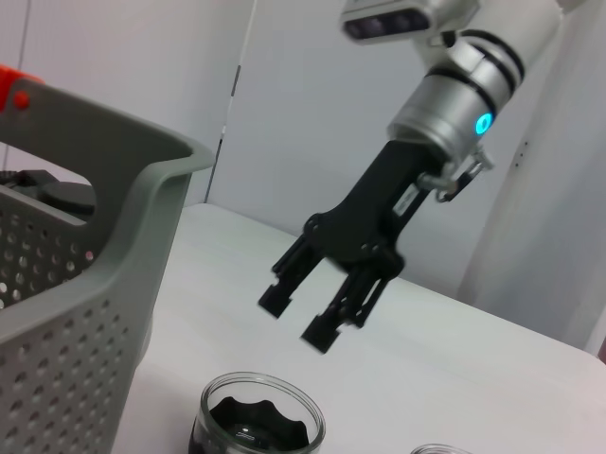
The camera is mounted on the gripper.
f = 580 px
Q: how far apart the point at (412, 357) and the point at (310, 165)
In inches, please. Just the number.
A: 13.2
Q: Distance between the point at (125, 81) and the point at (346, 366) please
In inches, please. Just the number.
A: 13.8
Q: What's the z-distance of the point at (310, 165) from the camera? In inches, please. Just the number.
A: 31.5
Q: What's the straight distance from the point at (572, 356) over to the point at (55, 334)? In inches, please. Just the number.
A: 25.8
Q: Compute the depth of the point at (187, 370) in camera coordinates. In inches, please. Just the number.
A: 16.9
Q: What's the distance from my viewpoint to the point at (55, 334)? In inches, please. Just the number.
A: 7.1
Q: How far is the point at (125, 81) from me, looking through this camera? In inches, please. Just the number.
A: 22.9
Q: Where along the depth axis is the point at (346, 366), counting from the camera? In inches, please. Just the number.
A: 19.8
